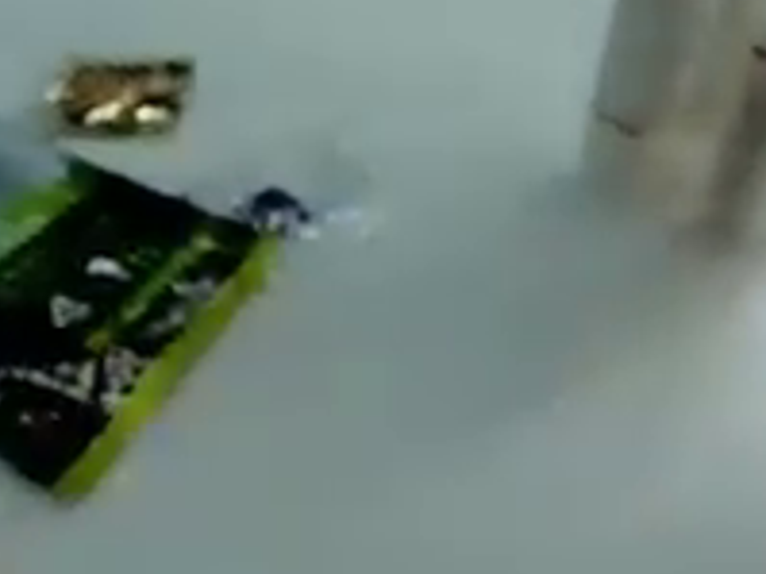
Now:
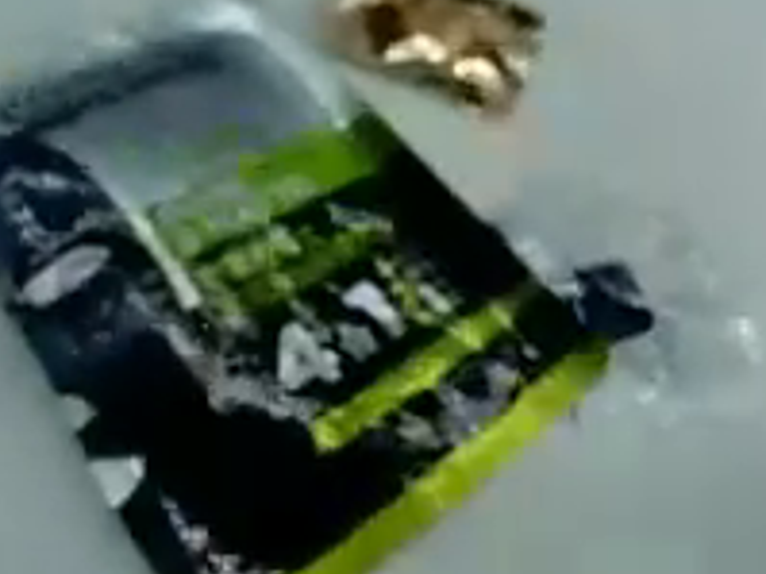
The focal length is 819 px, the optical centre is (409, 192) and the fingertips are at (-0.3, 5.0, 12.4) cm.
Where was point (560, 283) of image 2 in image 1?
[235, 212]
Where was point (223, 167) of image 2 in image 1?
out of view
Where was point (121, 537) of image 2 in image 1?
out of view
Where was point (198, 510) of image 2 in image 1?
[27, 413]
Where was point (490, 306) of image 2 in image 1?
[191, 240]
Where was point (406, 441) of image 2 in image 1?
[151, 333]
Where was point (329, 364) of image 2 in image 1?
[84, 308]
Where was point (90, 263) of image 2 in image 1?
out of view
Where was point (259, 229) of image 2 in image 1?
[21, 249]
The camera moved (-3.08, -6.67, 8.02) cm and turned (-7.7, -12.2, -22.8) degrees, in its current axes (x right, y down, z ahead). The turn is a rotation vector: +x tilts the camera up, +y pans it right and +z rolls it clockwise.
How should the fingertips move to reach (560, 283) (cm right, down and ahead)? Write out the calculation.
In image 1: (235, 212)
Lens distortion: small
Without the rotation = (235, 212) rotated by (7.7, 12.2, 22.8) degrees = (434, 70)
Disparity in y = 70 - 283 = -213 px
Pixels from centre = 70 - 192 = -122 px
Depth = (focal length * move down - pixels from centre * move ahead) / disparity = (819 * (-6.67) - (-122) * 8.02) / (-213) = (-5462.73 - (-978.44)) / (-213) = -4484.29 / (-213) = 21.1 cm
Right of the camera = (x - centre x) * depth / focal length = (560 - 409) * 21.1 / 819 = 3.9 cm
Down from the camera = (y - centre y) * depth / focal length = (283 - 192) * 21.1 / 819 = 2.3 cm
From the fingertips = (right, down, depth) - fingertips = (3.9, 2.3, 21.1) - (-0.3, 5.0, 12.4) = (4.2, -2.7, 8.7) cm
Between the fingers? no
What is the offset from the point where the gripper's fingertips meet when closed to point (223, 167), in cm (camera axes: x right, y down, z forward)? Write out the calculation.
In image 1: out of view, so can't triangulate
Estimated depth: about 20.4 cm
Right of the camera = (x - centre x) * depth / focal length = (223 - 409) * 20.4 / 819 = -4.6 cm
Down from the camera = (y - centre y) * depth / focal length = (167 - 192) * 20.4 / 819 = -0.6 cm
From the fingertips = (right, down, depth) - fingertips = (-4.6, -0.6, 20.4) - (-0.3, 5.0, 12.4) = (-4.3, -5.6, 8.0) cm
Between the fingers? no
